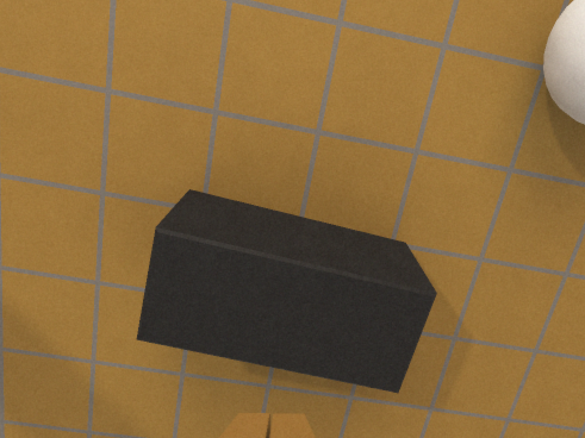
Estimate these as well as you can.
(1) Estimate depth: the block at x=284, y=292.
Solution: About 8.0 inches.
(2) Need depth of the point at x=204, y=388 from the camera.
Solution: I'd estimate 11.8 inches.
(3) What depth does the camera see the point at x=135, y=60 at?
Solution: The camera is 9.5 inches from the point at x=135, y=60.
